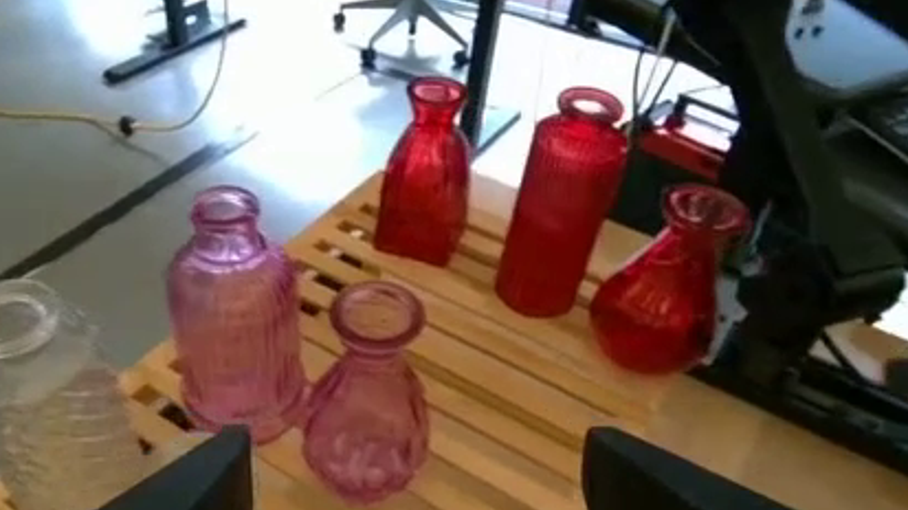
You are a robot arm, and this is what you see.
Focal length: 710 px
### If the ribbed pink vase @ (x=229, y=269) were slid straight toward the red vase @ (x=425, y=172), would it move right or left across the image?
A) left
B) right
B) right

### If the ribbed pink vase @ (x=229, y=269) is struck on the side facing away from the red vase @ (x=425, y=172), which way does it get knocked from the camera's view, left or right?
A) left
B) right
B) right

